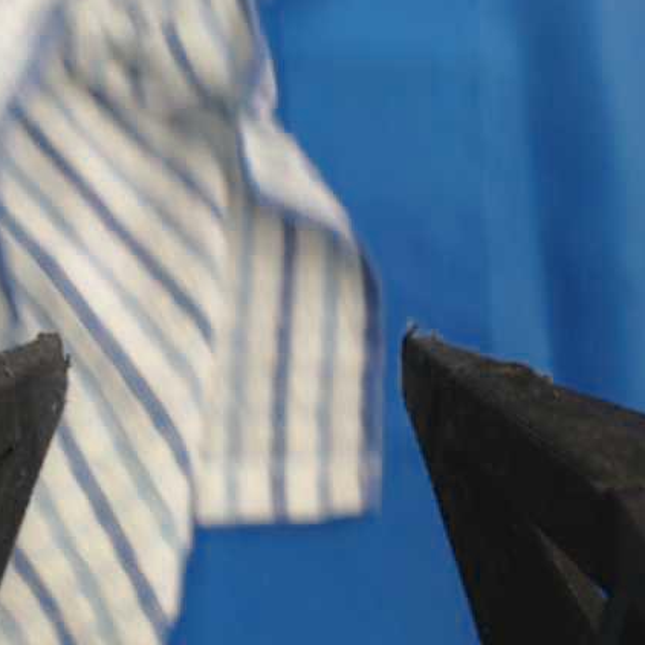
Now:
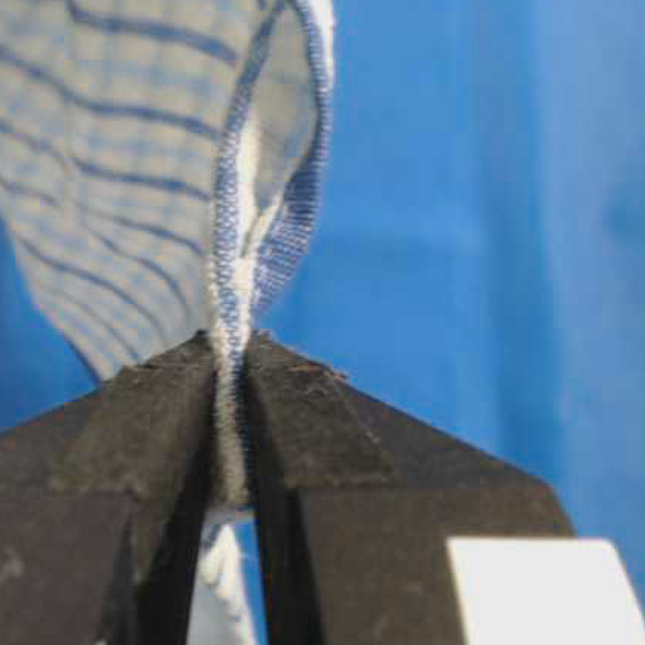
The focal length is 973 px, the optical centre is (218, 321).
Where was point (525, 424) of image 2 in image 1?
[572, 276]
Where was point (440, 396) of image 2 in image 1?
[459, 243]
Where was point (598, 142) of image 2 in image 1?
out of view
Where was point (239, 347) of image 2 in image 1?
moved
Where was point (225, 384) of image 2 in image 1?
moved
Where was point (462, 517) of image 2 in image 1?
on the gripper
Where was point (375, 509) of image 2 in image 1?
on the gripper
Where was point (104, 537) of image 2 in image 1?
on the gripper
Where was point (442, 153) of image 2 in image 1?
out of view
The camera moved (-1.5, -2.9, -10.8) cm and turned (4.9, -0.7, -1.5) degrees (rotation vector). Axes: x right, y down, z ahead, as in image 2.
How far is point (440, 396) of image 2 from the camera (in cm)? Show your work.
Same point in image 1: (459, 243)
Lens distortion: small
Without the rotation = (459, 243) rotated by (-4.9, 0.7, 1.5) degrees = (472, 333)
Parallax in y = 333 − 396 = -63 px
Pixels from centre = 333 − 321 = 12 px
Depth = (focal length × move down − pixels from centre × move ahead) / parallax = (973 × (-2.9) − 12 × (-10.8)) / (-63) = (-2821.7 − (-129.6)) / (-63) = -2692.1 / (-63) = 42.7 cm
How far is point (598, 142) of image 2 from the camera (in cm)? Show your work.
Same point in image 1: out of view, so can't triangulate
Depth ≈ 46.6 cm
